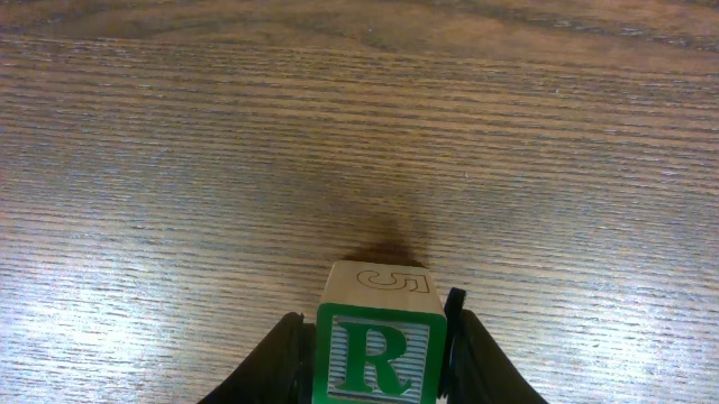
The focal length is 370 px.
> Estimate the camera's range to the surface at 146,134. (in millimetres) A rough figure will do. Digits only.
111
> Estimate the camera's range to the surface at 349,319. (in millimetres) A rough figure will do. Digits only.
82
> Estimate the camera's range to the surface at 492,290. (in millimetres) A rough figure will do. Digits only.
112
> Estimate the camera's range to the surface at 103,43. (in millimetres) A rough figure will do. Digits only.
107
